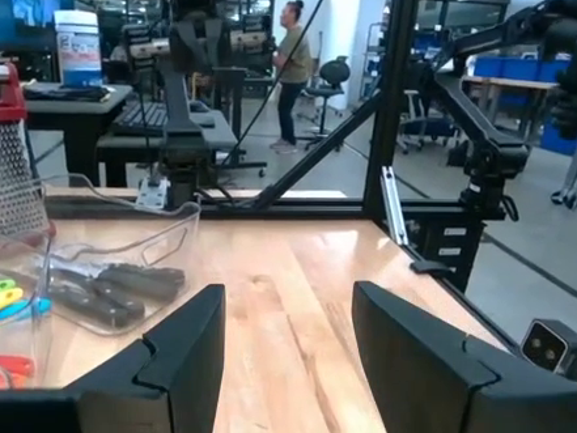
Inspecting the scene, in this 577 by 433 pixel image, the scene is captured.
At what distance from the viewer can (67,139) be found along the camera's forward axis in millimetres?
990

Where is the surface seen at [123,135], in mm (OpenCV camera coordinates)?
(-422, -207, 1047)

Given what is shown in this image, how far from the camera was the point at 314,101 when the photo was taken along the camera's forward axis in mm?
5390

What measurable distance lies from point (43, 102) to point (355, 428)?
101.8cm

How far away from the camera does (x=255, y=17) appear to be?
0.541m

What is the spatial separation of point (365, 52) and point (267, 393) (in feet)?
17.646

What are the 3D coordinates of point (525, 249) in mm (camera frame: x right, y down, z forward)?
(1553, 218, 2942)

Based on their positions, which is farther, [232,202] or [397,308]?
[232,202]

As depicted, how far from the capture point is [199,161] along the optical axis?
723mm

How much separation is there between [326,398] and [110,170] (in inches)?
33.72

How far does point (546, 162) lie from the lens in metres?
5.500

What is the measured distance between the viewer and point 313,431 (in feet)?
1.140

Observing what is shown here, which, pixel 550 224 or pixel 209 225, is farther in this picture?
pixel 550 224

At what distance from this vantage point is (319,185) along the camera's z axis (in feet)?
11.150

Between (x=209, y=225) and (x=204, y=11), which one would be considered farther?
(x=209, y=225)

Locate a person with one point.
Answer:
(291, 62)

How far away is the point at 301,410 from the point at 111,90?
114.9 centimetres

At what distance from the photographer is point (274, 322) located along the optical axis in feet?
1.589
